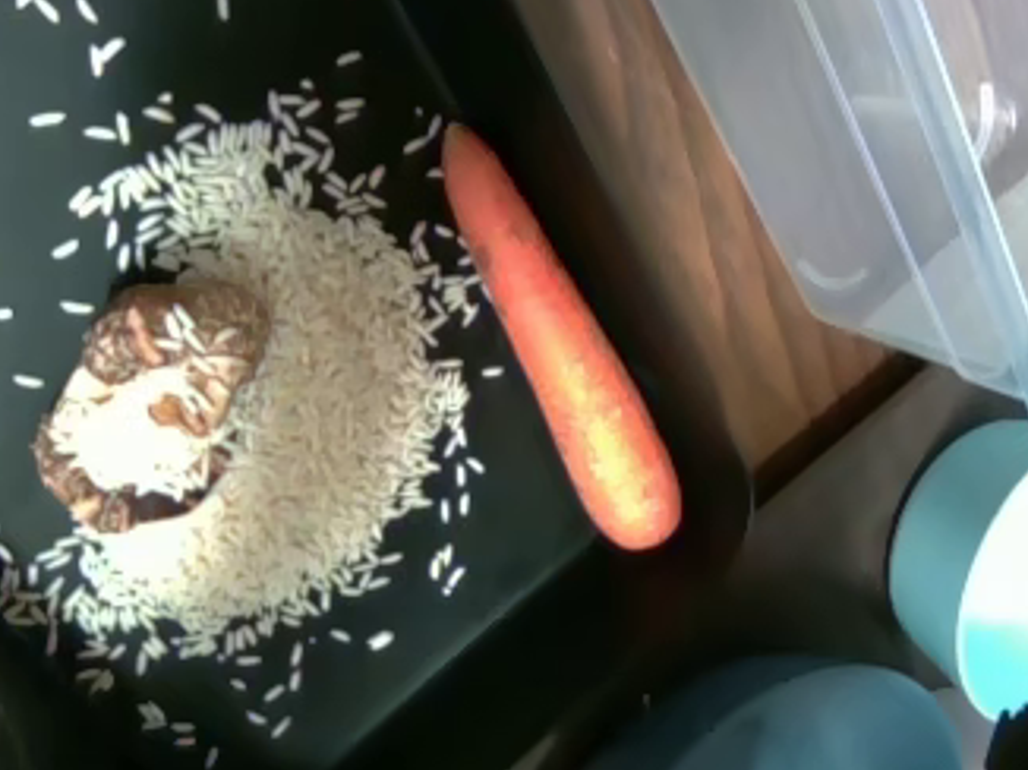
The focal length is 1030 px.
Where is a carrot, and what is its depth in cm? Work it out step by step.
Location: (559, 383)
Endpoints: (463, 128), (655, 543)
Size in the image = √((655 - 463)² + (543 - 128)²) = 457 px
Real size ≈ 13.1 cm
Depth = focal length × real size / size in the image = 1030 × 13.1 / 457 = 29.5 cm
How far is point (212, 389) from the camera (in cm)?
23.4
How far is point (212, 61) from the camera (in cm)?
23.7
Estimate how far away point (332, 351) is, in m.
0.267
